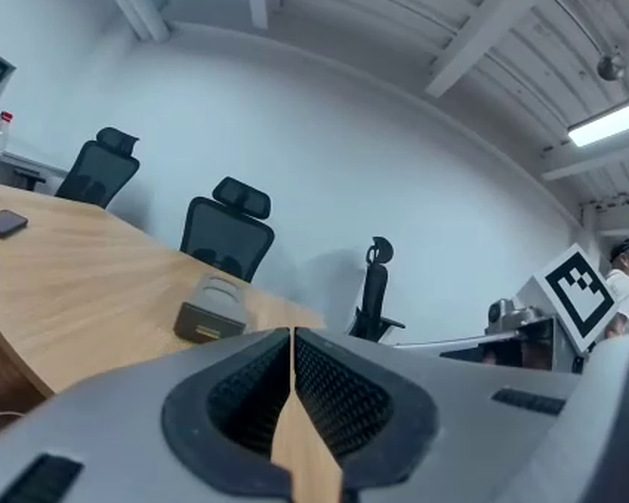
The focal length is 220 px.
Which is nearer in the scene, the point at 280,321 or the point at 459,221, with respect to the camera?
the point at 280,321

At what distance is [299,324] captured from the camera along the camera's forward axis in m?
0.710

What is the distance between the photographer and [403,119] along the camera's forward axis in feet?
5.650

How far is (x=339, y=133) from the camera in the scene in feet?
5.512

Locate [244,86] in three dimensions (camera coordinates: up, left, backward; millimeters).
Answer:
(1428, 581, -1558)

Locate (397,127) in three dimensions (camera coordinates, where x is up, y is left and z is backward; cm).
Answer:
(105.2, -74.5, -172.4)

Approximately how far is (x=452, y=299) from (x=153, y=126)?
3.124m

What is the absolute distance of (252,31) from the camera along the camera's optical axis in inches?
55.41

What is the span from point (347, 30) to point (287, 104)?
0.969 m

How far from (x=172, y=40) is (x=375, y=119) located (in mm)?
2262

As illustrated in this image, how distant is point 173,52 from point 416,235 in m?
2.933

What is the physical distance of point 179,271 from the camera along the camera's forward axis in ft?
2.115

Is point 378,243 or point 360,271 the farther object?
point 360,271

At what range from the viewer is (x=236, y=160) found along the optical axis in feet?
5.287

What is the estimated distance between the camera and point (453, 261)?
1.877m

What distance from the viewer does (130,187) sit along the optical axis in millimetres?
1506

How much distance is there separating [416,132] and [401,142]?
0.643 feet

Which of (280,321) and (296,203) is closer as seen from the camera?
(280,321)

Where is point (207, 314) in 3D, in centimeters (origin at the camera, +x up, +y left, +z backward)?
(-11.2, 17.9, -35.4)

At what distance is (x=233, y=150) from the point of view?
63.03 inches

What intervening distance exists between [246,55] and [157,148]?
1200 mm
